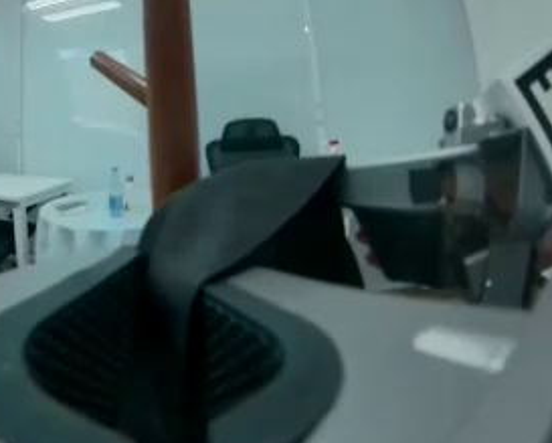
**Question:** Say how much deeper the surface at 7,98 sits than the surface at 399,168.
1: 1.5 meters
2: 3.2 meters
3: 0.7 meters
**Answer:** 1

**Question:** Which is closer: the surface at 39,229, the surface at 114,53?
1: the surface at 39,229
2: the surface at 114,53
**Answer:** 1

**Question:** Say whether the surface at 5,195 is located less than 0.6 meters from the camera that shot this.
1: Yes
2: No
**Answer:** 2

**Question:** Taking depth into account, what's the distance between the surface at 257,11 and the surface at 114,53?
1: 2.7 meters
2: 1.7 meters
3: 1.0 meters
4: 0.7 meters
**Answer:** 3

**Question:** depth of the surface at 257,11
1: 1.7 meters
2: 0.4 meters
3: 0.9 meters
**Answer:** 1

**Question:** The surface at 7,98 and the surface at 39,229: distance?
1: 10.5 meters
2: 5.5 meters
3: 2.9 meters
4: 1.5 meters
**Answer:** 4

**Question:** In this picture, how far from the camera is the surface at 142,90?
1: 0.4 meters
2: 0.2 meters
**Answer:** 2

